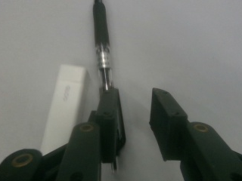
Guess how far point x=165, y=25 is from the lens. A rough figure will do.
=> ~15 centimetres
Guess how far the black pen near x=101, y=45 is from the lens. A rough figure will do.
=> ~14 centimetres
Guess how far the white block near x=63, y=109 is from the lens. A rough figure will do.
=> ~11 centimetres
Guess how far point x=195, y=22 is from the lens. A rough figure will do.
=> ~15 centimetres
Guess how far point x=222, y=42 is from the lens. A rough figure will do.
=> ~14 centimetres
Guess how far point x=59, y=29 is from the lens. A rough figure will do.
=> ~14 centimetres
